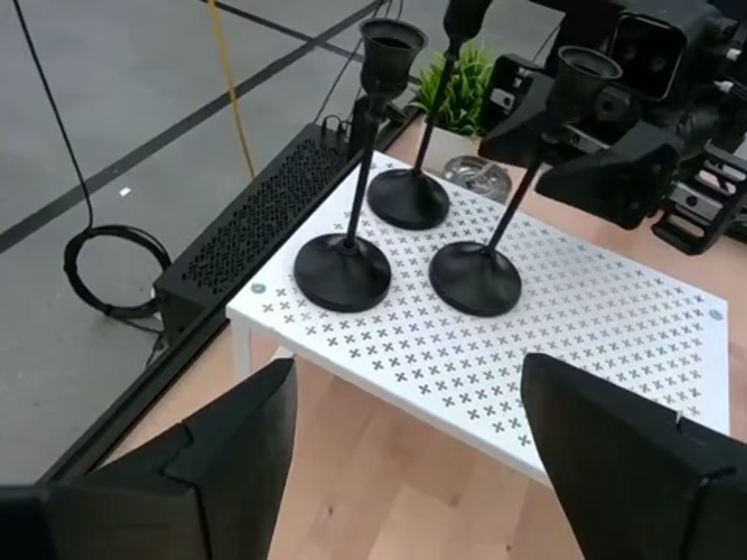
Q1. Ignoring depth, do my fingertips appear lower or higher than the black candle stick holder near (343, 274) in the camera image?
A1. lower

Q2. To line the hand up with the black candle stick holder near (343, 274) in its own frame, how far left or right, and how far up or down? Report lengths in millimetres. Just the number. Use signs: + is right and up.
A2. [-22, -52]

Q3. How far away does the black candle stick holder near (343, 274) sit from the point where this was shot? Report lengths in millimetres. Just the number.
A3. 335

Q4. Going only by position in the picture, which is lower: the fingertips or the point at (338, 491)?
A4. the point at (338, 491)

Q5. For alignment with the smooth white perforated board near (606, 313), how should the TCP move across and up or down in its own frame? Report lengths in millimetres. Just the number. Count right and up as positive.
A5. [171, -90]

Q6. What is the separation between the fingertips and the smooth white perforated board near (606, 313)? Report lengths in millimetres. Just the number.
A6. 312

